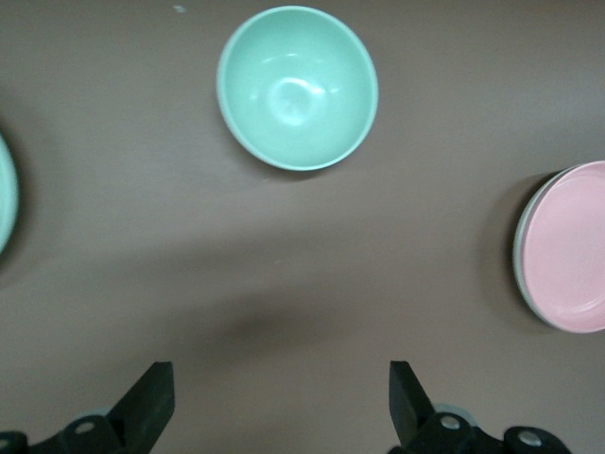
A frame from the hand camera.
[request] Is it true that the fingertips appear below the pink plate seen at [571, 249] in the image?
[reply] yes
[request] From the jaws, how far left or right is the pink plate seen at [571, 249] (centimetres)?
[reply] 33 centimeters right
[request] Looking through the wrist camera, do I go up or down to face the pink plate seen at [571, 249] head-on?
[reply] up
